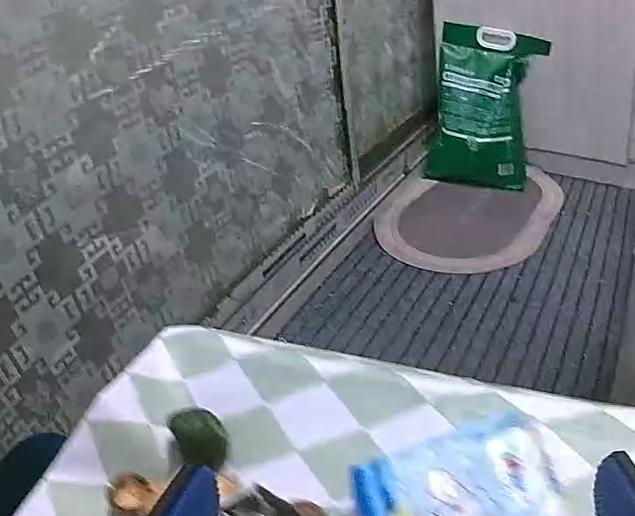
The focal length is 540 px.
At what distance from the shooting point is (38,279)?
22.33 inches

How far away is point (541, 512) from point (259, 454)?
125 millimetres

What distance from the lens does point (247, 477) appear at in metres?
0.22

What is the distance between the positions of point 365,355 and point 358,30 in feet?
2.30

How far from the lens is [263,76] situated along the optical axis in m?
0.84

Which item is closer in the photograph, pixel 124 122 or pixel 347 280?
pixel 124 122

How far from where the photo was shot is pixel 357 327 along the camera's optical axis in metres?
0.95

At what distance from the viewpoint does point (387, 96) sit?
130.0 centimetres

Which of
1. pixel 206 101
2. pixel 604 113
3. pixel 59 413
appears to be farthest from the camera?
pixel 604 113

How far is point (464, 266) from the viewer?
1057mm

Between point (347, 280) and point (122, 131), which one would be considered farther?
point (347, 280)

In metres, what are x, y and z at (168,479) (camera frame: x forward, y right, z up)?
(0.223, -0.071, -0.098)

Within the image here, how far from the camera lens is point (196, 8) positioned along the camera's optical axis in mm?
683

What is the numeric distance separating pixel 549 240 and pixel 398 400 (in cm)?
99.1

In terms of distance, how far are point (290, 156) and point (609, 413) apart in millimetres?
811

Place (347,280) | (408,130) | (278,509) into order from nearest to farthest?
1. (278,509)
2. (347,280)
3. (408,130)

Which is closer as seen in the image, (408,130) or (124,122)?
(124,122)

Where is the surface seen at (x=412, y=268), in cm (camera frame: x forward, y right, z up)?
(107.9, 19.2, -2.0)

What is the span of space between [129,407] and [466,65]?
4.051ft

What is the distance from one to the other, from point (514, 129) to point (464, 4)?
35.2cm

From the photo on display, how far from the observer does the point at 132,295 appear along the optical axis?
703 millimetres

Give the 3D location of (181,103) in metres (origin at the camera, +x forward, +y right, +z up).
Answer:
(0.708, -0.192, 0.213)

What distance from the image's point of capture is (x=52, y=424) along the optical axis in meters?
0.60
